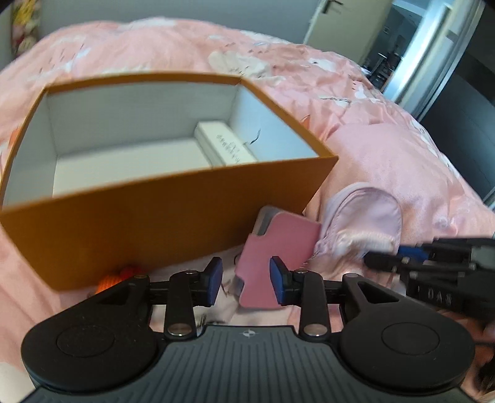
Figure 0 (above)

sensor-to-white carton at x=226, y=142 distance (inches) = 12.8
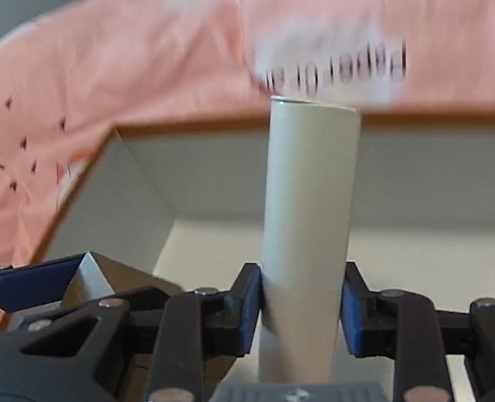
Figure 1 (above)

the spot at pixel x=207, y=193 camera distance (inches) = 13.2
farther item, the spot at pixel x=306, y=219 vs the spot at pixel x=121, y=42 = spot at pixel x=121, y=42
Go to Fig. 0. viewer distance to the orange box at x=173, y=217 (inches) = 6.4
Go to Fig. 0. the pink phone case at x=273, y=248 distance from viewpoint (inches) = 7.8
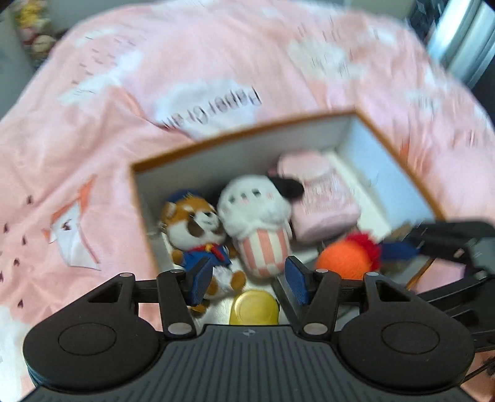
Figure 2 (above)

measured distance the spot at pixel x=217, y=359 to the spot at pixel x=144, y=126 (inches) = 14.3
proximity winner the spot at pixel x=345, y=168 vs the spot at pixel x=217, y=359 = spot at pixel x=217, y=359
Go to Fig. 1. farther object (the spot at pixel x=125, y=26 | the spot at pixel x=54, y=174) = spot at pixel x=125, y=26
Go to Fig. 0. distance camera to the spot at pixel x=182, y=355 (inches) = 2.0
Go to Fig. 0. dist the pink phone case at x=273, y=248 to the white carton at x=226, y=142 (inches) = 7.4
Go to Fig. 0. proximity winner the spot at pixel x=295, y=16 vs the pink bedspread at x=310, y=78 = pink bedspread at x=310, y=78
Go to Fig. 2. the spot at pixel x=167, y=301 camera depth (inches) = 2.9
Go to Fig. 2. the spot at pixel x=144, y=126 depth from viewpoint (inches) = 13.0
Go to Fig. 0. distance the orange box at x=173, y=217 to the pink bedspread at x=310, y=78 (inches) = 28.5
